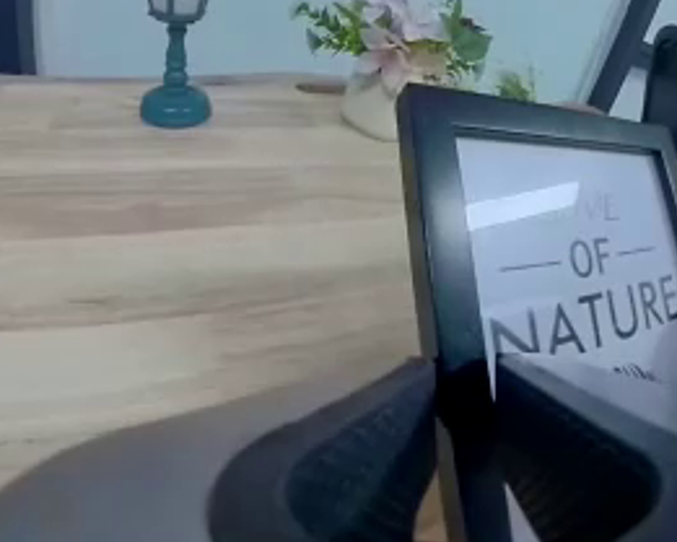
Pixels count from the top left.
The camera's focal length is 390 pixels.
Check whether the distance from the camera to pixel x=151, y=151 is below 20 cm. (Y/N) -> N.
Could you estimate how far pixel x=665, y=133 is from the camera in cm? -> 14.1
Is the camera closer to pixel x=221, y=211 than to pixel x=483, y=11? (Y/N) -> Y.
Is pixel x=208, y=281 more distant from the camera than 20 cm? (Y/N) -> Y.
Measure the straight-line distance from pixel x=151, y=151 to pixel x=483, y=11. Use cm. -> 89.3
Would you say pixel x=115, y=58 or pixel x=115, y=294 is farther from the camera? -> pixel x=115, y=58
